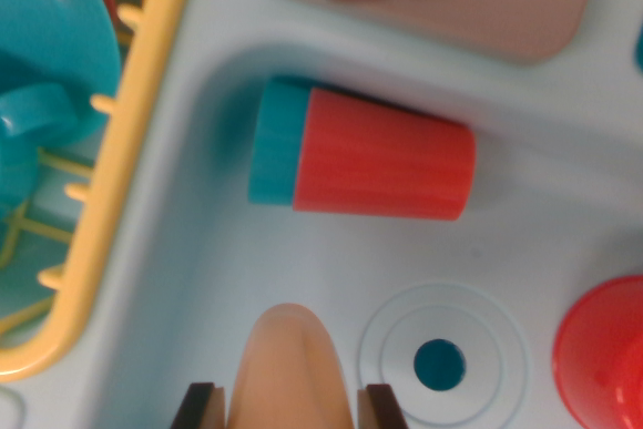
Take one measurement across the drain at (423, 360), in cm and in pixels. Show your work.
Actual size ≈ 5.7 cm
Opposite edges: (359, 360), (526, 360)
Apparent size = 526 − 359 = 167 px
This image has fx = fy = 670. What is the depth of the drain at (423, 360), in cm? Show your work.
Distance = focal length × actual size / apparent size = 670 × 5.7 / 167 = 22.9 cm
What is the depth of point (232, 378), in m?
0.25
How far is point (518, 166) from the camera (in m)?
0.24
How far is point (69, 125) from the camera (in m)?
0.22
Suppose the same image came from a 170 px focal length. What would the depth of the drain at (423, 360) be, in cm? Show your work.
Distance = focal length × actual size / apparent size = 170 × 5.7 / 167 = 5.8 cm
